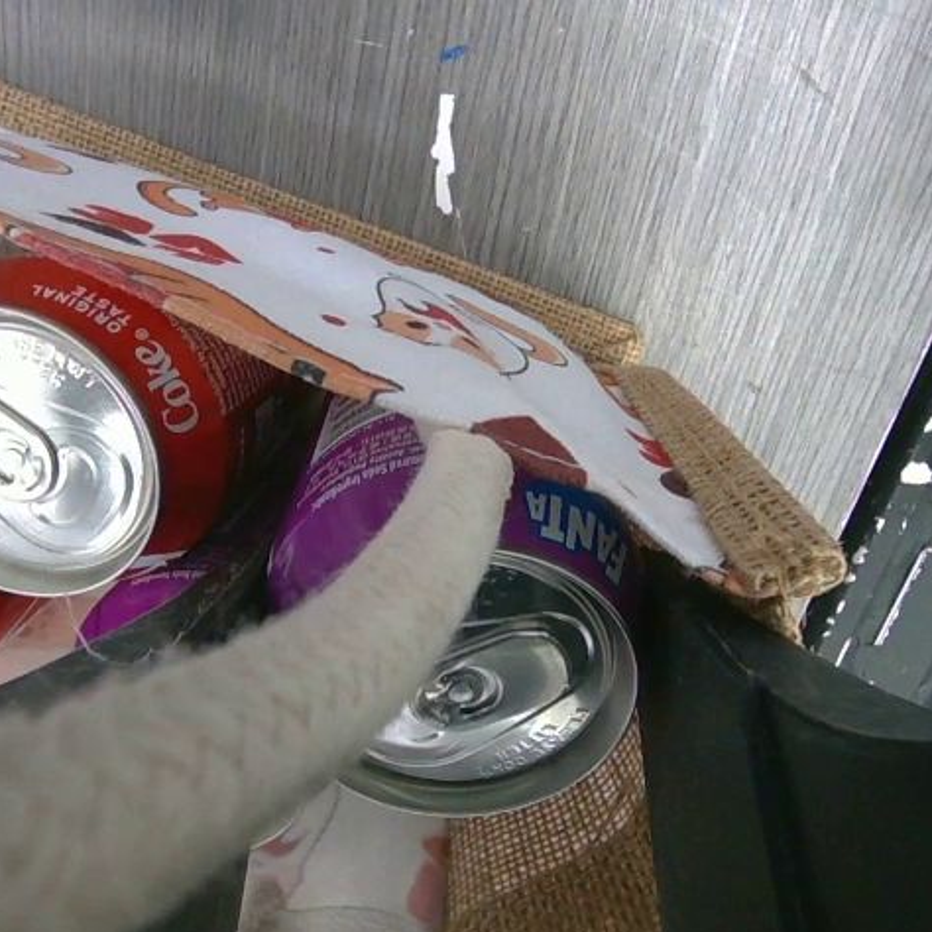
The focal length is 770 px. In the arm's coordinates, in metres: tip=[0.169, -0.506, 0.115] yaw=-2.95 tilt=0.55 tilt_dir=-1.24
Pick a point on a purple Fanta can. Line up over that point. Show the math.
Purple Fanta can: at (484, 689)
Where the gripper would land: (452, 562)
Offset right in the picture ≈ 0.008 m
Offset up in the picture ≈ -0.004 m
Picture right, in the arm's axes = (cos(yaw), sin(yaw)) = (cos(-2.95), sin(-2.95)) = (-0.982, -0.190)
Picture up, in the arm's axes = (-sin(yaw), cos(yaw)) = (0.190, -0.982)
Move = offset right * picture right + offset up * picture up = 0.008 * (-0.982, -0.190) + (-0.004) * (0.190, -0.982) = (-0.009, 0.002) m
Goal = tip + move = (0.169, -0.506) + (-0.009, 0.002) = (0.160, -0.504) m
Distance to move = sqrt((-0.009)^2 + 0.002^2) = 0.009 m
Lined up already (within 0.02 m)? 0.009 < 0.02, so yes
